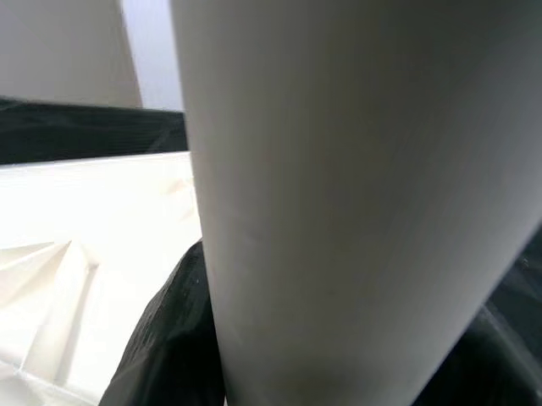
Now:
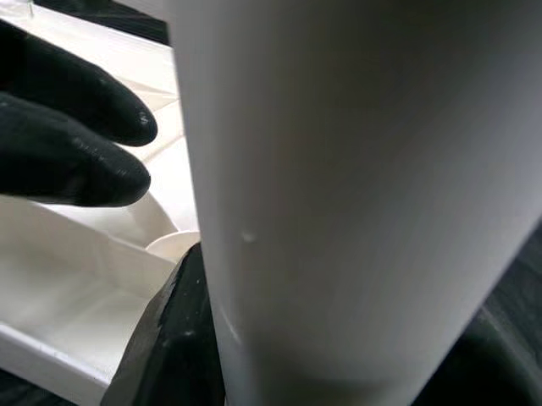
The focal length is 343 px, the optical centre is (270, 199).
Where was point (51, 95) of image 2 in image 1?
out of view
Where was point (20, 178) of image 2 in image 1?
out of view
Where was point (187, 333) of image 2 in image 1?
on the gripper
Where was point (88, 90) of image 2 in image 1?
out of view
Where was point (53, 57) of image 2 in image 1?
out of view
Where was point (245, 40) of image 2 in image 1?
out of view
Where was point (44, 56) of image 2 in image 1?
out of view
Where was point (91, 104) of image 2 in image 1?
out of view
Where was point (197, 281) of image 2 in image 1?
on the gripper
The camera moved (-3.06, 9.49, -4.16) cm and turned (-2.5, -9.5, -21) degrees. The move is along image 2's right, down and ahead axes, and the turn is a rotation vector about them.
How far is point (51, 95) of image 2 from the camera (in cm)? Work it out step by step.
Match in image 1: out of view, so can't triangulate
Estimated depth ≈ 13.3 cm
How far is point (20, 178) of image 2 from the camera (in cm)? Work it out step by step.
Match in image 1: out of view, so can't triangulate
Estimated depth ≈ 9.5 cm
